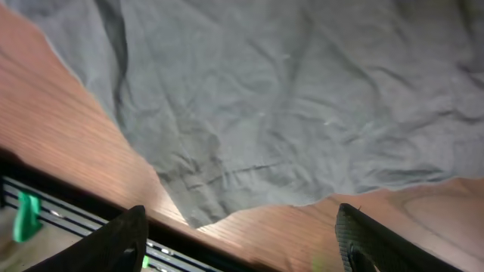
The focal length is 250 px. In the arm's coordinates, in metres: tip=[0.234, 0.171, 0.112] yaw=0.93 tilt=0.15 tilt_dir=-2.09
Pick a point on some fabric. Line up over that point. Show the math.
Fabric: pixel (284, 101)
Where the gripper would land: (263, 113)
Error right in the image ≈ 0.017 m
Error up in the image ≈ 0.011 m
Image right, in the arm's axes = (cos(yaw), sin(yaw)) = (cos(0.93), sin(0.93)) = (0.598, 0.802)
Image up, in the arm's axes = (-sin(yaw), cos(yaw)) = (-0.802, 0.598)
Move = error right × image right + error up × image up = 0.017 × (0.598, 0.802) + 0.011 × (-0.802, 0.598) = (0.001, 0.020) m
New position = tip + move = (0.234, 0.171) + (0.001, 0.020) = (0.235, 0.191) m
Length of the move = √(0.001² + 0.020²) = 0.02002 m
Lined up before moving (within 0.02 m)? 0.02002 ≥ 0.02, so no
